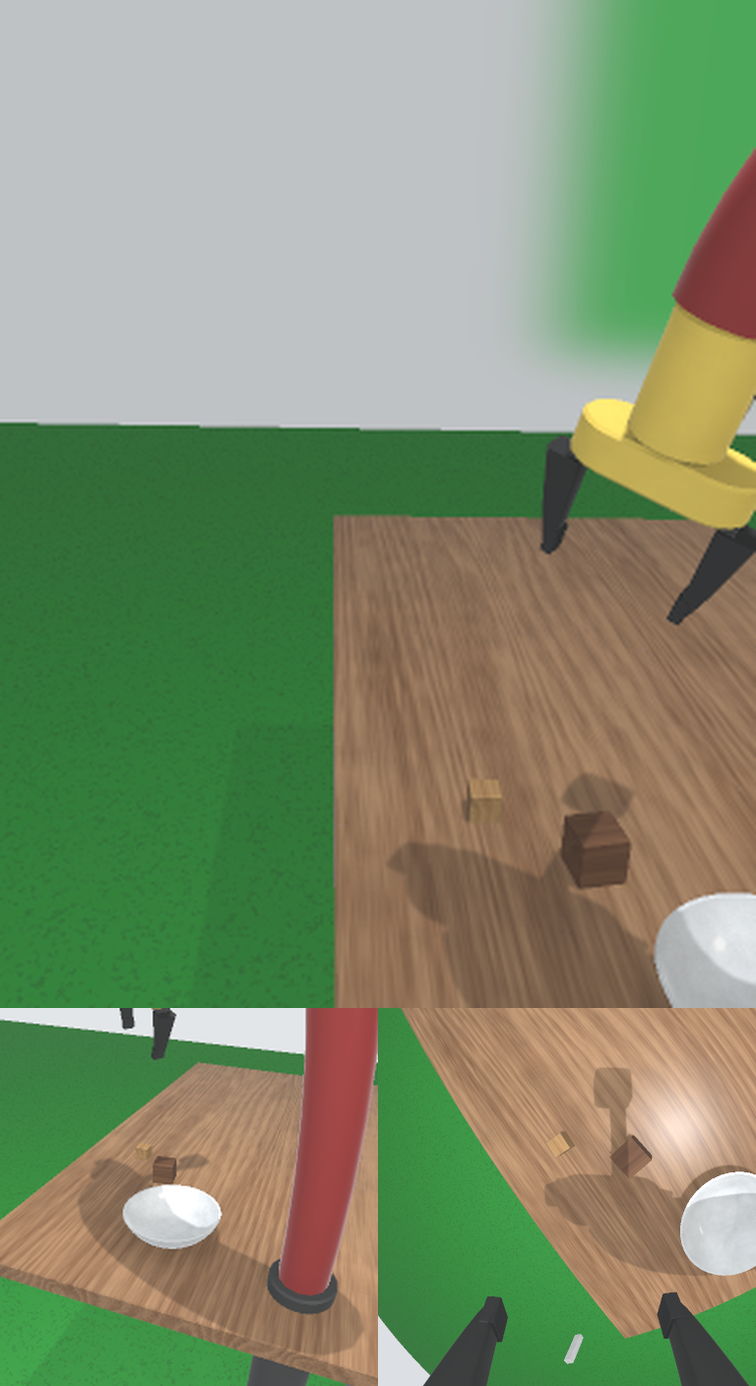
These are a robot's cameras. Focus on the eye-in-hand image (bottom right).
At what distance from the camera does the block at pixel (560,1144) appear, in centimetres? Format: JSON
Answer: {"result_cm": 34.1}
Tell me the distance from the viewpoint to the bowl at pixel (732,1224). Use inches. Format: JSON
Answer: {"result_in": 12.3}
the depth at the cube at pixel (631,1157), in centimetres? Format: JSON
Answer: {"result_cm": 30.3}
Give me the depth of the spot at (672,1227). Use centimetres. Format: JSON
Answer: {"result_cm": 35.0}
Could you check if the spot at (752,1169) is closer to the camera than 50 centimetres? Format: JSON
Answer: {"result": true}
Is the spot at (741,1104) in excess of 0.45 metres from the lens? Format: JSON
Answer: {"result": false}
